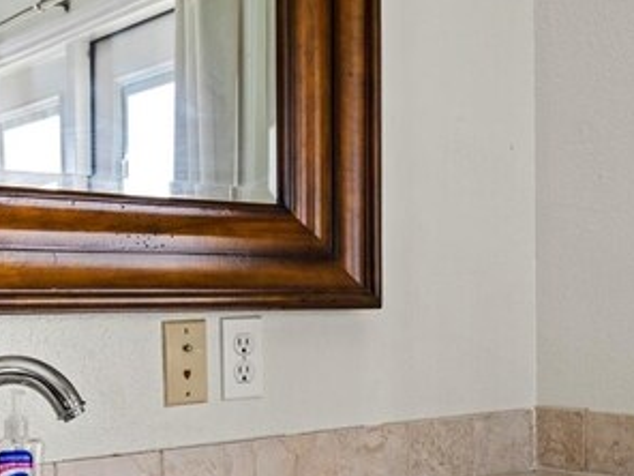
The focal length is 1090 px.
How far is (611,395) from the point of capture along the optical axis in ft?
5.81

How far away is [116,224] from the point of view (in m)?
1.36

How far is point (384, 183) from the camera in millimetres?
1690

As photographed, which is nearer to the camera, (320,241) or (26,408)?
(26,408)

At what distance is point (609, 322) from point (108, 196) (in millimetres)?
867

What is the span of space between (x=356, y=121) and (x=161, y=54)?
32 cm

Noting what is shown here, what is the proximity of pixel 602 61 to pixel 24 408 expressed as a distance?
3.57ft

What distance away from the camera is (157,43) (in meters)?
1.44

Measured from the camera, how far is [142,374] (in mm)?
1410

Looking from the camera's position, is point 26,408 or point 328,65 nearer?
point 26,408

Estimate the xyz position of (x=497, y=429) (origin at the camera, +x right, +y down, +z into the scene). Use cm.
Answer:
(30, 32, 181)

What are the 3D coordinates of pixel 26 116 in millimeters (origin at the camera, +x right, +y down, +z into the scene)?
(-351, -146, 1320)

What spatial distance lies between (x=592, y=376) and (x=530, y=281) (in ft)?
0.66

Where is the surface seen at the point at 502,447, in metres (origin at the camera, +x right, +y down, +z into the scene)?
(0.31, 0.35, 1.82)

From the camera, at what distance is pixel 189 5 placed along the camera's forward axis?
148 cm

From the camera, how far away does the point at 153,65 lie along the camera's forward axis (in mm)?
1431

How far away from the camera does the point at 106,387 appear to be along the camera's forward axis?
1377 millimetres

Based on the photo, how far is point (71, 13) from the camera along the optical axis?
1.36m

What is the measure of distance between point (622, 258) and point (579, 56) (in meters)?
0.35

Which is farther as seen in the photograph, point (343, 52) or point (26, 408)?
point (343, 52)

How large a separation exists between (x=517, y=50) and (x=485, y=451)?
687mm
